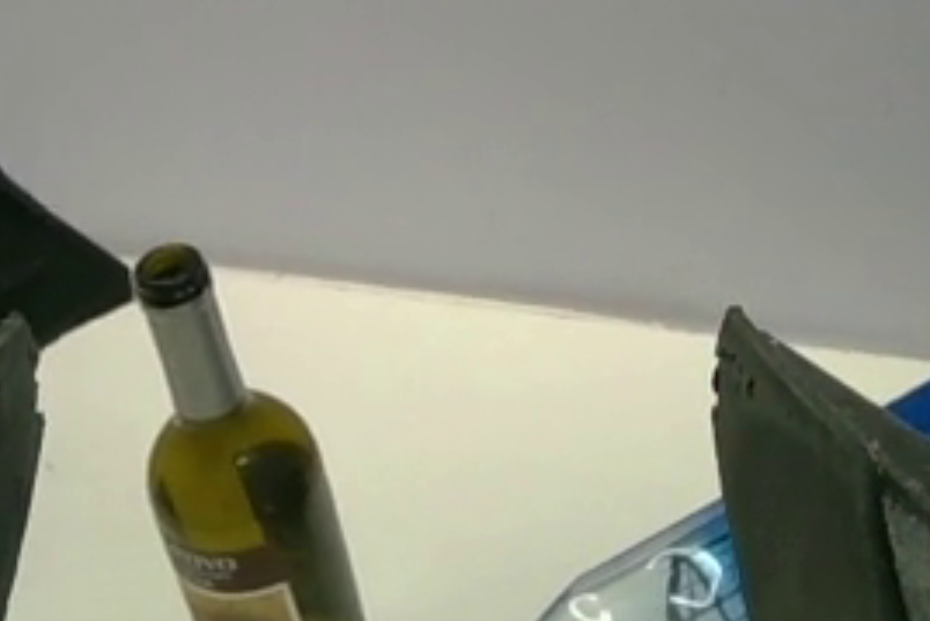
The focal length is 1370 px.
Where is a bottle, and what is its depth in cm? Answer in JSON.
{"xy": [237, 477], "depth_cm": 54.8}
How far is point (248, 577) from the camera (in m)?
0.562
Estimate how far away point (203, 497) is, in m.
0.551
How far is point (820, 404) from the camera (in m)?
0.115
